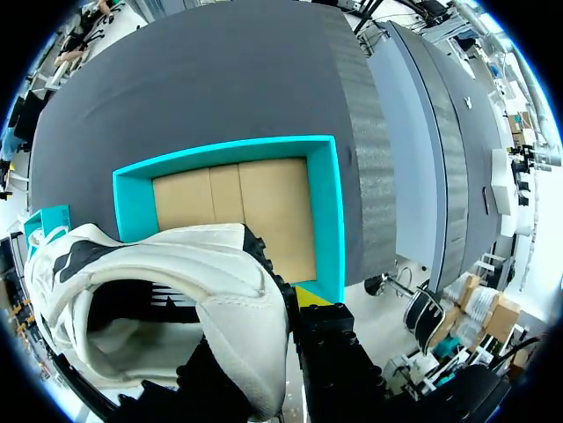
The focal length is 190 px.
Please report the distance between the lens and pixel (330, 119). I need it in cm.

The estimated depth of pixel (330, 119) from the camera is 38.8 centimeters.

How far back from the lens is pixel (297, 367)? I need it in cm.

From the lens, pixel (297, 367) is about 141.0 centimeters away.

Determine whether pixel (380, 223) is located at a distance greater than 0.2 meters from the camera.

Yes.

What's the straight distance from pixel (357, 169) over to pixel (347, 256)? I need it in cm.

A string stretched from pixel (357, 169) to pixel (347, 256) would measure 21.7 centimeters.

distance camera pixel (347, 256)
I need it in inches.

In camera coordinates, pixel (347, 256) has a depth of 17.3 inches.

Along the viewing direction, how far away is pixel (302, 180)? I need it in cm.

Pixel (302, 180) appears at a camera distance of 39.3 centimeters.

